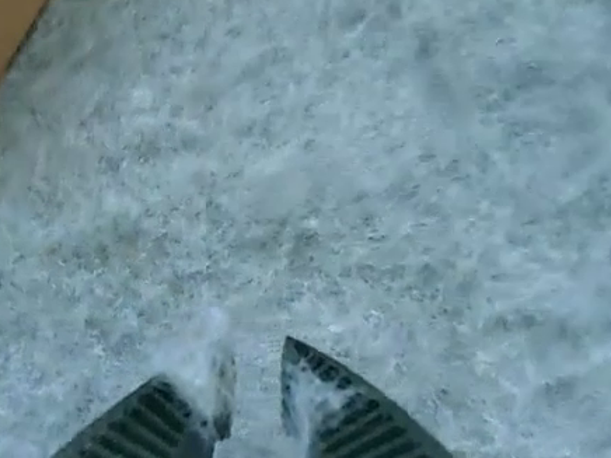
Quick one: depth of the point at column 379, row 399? ~4.1 inches
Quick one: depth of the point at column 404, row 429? ~3.9 inches
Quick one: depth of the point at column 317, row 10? ~6.3 inches
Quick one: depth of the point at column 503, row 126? ~5.9 inches
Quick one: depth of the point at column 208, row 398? ~4.2 inches
